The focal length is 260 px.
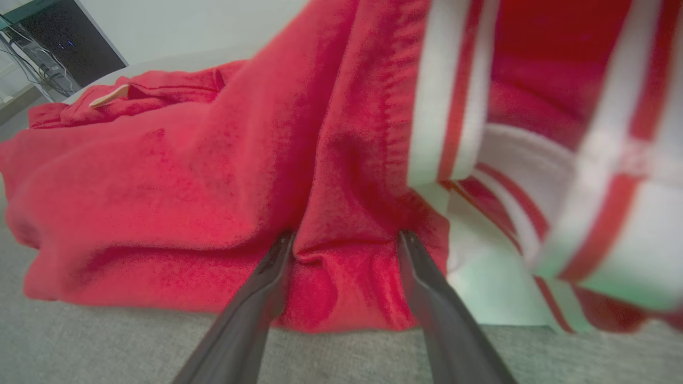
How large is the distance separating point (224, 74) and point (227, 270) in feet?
0.412

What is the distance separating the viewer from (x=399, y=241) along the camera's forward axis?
0.094 meters

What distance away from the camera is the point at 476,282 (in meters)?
0.090

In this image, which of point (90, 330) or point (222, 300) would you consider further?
point (90, 330)

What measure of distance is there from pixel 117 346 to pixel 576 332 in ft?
0.598

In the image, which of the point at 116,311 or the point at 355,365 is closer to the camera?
the point at 355,365

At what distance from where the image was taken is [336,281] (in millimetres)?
94

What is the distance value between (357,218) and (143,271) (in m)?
0.095

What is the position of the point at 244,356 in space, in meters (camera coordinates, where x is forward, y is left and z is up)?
(0.063, 0.023, -0.035)

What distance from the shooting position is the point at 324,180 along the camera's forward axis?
0.257 ft

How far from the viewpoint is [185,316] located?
4.57 inches

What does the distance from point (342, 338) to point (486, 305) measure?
0.052 metres

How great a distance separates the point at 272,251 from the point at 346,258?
0.026 metres

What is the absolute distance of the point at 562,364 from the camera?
7.7 centimetres

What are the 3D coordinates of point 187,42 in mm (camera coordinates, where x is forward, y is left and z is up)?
(754, 452, 501)

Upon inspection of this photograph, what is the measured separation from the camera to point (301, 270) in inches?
3.91

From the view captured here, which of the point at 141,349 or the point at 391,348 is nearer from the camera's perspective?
the point at 391,348

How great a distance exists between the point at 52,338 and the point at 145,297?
0.077 meters

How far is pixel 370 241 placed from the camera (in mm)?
98

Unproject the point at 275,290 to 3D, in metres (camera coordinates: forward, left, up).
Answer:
(0.082, 0.021, -0.024)

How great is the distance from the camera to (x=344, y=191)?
0.081 metres
